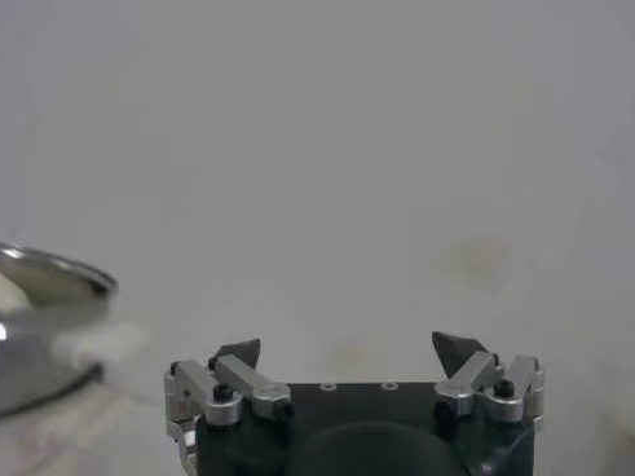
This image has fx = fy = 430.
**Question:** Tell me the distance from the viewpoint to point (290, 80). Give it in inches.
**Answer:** 25.9

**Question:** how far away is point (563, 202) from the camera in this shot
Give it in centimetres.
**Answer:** 58.8

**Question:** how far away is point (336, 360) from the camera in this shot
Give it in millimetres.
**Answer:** 625

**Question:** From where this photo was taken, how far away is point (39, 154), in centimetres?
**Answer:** 70.7

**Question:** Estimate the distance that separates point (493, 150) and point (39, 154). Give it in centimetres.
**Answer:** 71.4

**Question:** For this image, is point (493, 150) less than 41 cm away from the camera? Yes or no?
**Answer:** no

